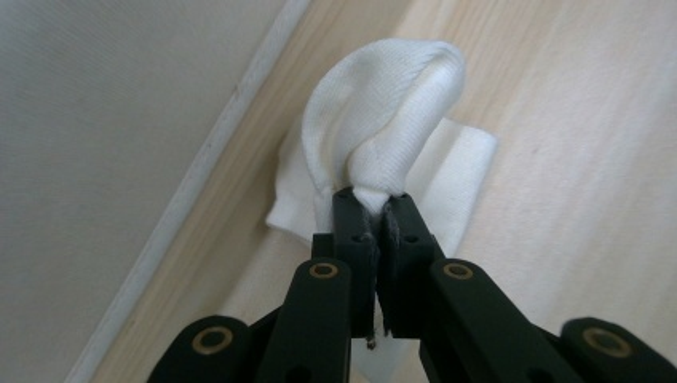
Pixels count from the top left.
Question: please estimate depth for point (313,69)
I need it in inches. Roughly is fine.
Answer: Around 6 in.

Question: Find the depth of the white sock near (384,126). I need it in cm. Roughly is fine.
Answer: Around 10 cm.

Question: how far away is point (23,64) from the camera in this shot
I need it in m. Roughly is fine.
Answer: Around 0.06 m.

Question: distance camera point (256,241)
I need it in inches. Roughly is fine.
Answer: Around 6 in.

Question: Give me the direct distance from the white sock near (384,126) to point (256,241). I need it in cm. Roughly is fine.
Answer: Around 7 cm.

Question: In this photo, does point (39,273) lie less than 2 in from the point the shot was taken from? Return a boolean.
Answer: False

